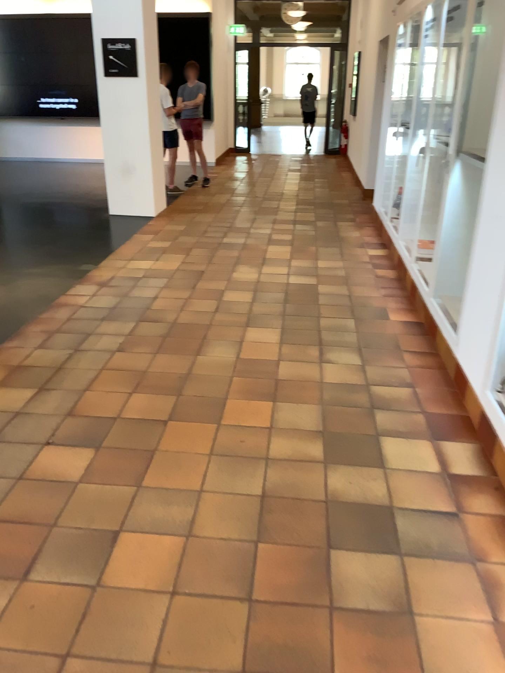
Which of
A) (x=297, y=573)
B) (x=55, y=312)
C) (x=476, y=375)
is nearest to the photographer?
(x=297, y=573)

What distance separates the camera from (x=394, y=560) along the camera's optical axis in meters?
1.95

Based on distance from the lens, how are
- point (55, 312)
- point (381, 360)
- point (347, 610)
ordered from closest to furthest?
point (347, 610) → point (381, 360) → point (55, 312)

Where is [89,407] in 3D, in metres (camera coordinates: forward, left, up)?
(2.83, 0.82, -0.40)

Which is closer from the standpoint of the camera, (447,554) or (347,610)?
(347,610)

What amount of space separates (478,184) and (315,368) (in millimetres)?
1329

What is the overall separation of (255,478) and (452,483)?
0.82 meters

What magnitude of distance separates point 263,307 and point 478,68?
207cm

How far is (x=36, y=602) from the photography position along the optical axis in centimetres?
177

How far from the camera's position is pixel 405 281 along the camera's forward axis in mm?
4719

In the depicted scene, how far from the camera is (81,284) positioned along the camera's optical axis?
4.63 metres

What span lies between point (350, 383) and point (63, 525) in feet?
5.50

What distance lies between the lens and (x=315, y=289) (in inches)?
178

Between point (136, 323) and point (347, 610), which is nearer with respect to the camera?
point (347, 610)

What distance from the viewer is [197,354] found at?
341cm

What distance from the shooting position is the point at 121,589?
1.82 meters

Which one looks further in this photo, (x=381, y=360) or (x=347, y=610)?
(x=381, y=360)

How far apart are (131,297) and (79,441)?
75.4 inches

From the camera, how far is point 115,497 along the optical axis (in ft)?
7.29

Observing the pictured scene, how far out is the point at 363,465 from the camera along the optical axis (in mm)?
2447

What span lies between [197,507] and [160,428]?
0.58 metres

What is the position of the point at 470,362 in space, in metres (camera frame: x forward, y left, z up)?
(2.93, -1.15, -0.18)

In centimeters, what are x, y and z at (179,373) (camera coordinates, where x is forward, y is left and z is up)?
(319, 41, -25)
